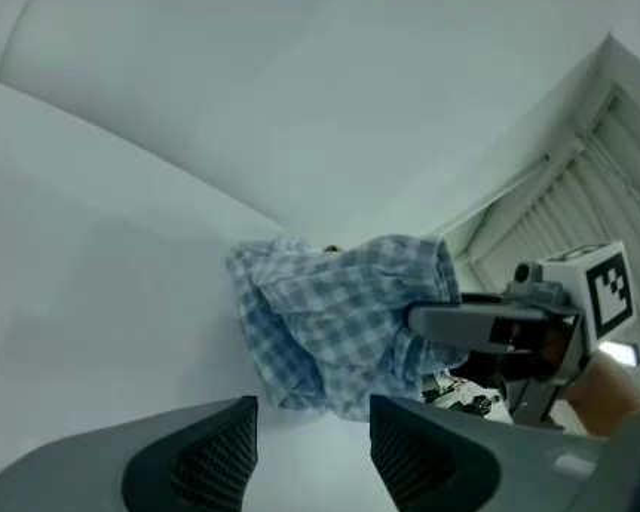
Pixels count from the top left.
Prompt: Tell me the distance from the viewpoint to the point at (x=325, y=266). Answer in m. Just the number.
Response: 0.18

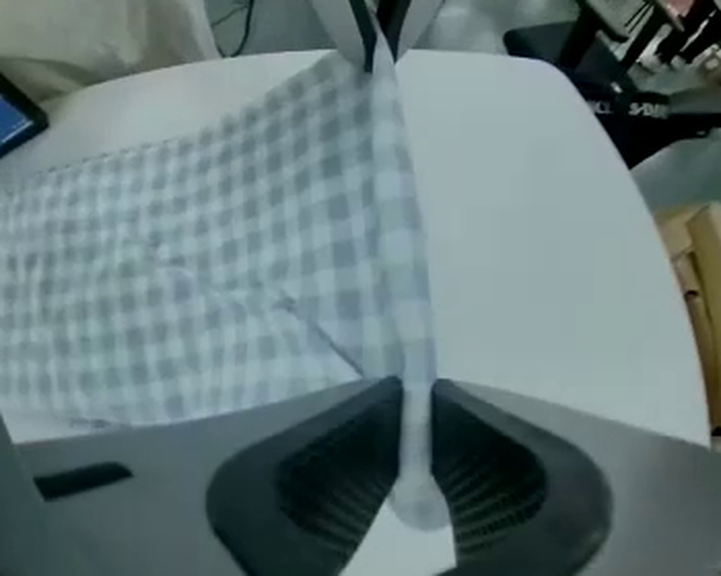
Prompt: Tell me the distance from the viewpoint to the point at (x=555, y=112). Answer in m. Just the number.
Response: 0.28

